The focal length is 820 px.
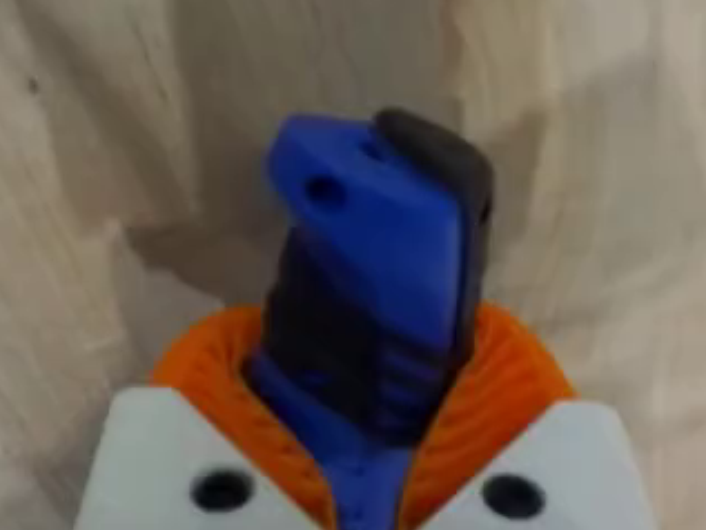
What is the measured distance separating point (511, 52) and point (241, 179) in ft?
0.20

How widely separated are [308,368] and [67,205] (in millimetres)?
62

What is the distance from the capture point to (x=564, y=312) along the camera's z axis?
21.6 cm

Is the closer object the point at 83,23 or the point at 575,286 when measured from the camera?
the point at 83,23

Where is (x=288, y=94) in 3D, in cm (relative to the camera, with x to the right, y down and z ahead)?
(-1.3, -3.4, 16.4)

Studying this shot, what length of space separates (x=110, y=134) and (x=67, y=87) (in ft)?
0.04

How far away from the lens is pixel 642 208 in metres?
0.20

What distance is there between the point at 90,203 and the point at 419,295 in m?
0.07

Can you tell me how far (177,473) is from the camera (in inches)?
5.20

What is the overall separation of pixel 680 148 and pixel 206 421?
12.3 centimetres

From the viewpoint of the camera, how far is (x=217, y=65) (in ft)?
0.52

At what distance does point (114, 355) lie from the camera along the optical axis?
20.2 cm

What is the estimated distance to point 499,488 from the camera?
0.13 m

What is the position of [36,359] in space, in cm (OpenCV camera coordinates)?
(-7.8, 2.3, 19.9)

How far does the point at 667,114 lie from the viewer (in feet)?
0.59

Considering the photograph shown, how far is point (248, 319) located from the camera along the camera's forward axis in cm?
17.5

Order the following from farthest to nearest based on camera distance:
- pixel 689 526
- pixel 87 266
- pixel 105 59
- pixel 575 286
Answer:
pixel 689 526
pixel 575 286
pixel 87 266
pixel 105 59

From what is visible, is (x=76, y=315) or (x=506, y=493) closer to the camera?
(x=506, y=493)

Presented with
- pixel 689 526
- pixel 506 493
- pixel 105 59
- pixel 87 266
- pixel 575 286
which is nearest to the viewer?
pixel 506 493

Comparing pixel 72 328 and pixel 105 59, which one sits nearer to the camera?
pixel 105 59

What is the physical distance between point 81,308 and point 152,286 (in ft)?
0.06

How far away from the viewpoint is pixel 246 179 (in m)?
0.17

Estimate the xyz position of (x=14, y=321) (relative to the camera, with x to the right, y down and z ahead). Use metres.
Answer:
(-0.080, 0.013, 0.190)
